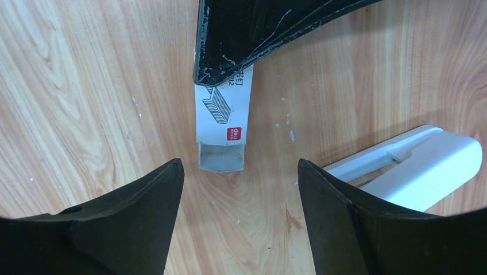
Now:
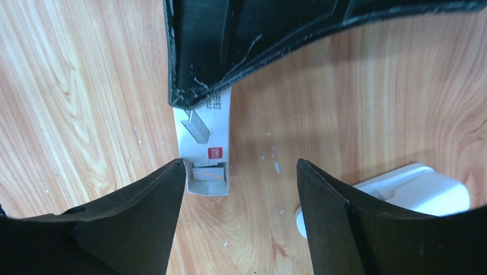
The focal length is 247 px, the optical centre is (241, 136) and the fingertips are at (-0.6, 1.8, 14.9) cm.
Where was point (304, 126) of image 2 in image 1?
[320, 89]
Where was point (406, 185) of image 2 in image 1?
[420, 145]
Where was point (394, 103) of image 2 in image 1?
[410, 61]
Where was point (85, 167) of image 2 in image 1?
[76, 147]
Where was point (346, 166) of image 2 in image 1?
[361, 129]
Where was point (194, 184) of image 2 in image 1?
[206, 161]
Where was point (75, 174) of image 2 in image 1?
[65, 157]
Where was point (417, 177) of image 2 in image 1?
[430, 137]
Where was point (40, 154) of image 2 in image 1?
[19, 136]
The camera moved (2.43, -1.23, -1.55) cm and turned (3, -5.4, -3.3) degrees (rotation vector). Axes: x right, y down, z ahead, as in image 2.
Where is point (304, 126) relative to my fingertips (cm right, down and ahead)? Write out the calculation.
In image 1: (320, 89)
Lens distortion: small
Corrected for the turn = (320, 89) rotated by (-3, 5.4, 3.3) degrees = (348, 106)
Shift in x = 348 - 304 = 44 px
Pixels from centre = 348 - 241 = 107 px
Depth = (focal length · move right - pixels from centre · move ahead) / shift = (247 · 2.43 - 107 · (-1.55)) / 44 = (600.21 - (-165.85)) / 44 = 766.06 / 44 = 17.4 cm
Right of the camera = (x - centre x) · depth / focal length = (304 - 241) · 17.4 / 247 = 4.4 cm
Down from the camera = (y - centre y) · depth / focal length = (126 - 136) · 17.4 / 247 = -0.7 cm
Offset = (right, down, depth) - fingertips = (4.4, -0.7, 17.4) - (-0.6, 1.8, 14.9) = (5.0, -2.5, 2.5) cm
Between the fingers? no
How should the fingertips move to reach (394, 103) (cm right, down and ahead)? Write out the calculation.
In image 1: (410, 61)
Lens distortion: small
Corrected for the turn = (410, 61) rotated by (-3, 5.4, 3.3) degrees = (448, 81)
Shift in x = 448 - 394 = 54 px
Pixels from centre = 448 - 241 = 207 px
Depth = (focal length · move right - pixels from centre · move ahead) / shift = (247 · 2.43 - 207 · (-1.55)) / 54 = (600.21 - (-320.85)) / 54 = 921.06 / 54 = 17.1 cm
Right of the camera = (x - centre x) · depth / focal length = (394 - 241) · 17.1 / 247 = 10.6 cm
Down from the camera = (y - centre y) · depth / focal length = (103 - 136) · 17.1 / 247 = -2.3 cm
Offset = (right, down, depth) - fingertips = (10.6, -2.3, 17.1) - (-0.6, 1.8, 14.9) = (11.2, -4.1, 2.2) cm
Between the fingers? no
